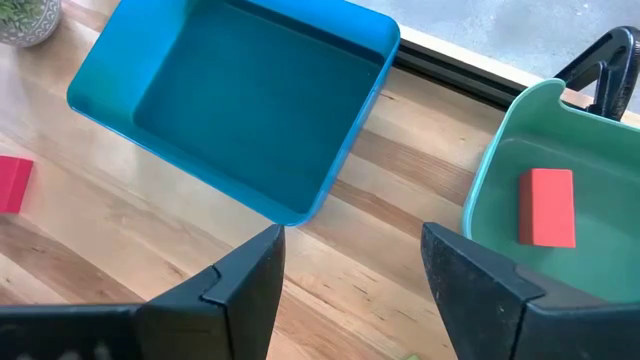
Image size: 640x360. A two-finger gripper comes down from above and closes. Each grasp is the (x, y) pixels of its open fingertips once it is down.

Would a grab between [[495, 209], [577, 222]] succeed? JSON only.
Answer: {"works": true}

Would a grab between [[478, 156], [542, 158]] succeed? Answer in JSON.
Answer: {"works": false, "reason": "slips"}

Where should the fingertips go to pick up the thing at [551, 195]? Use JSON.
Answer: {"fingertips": [[527, 160], [545, 259]]}

